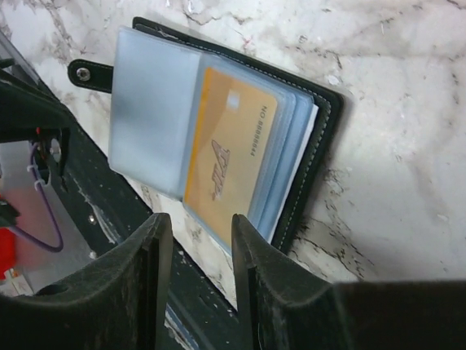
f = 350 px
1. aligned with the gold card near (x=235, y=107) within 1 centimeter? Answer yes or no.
No.
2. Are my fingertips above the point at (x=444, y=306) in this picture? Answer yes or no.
Yes.
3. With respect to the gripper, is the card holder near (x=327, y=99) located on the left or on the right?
Right.
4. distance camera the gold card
17.3 centimeters.
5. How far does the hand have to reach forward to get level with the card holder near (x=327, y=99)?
3.3 centimeters.
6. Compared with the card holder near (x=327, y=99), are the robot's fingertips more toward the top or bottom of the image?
Bottom.
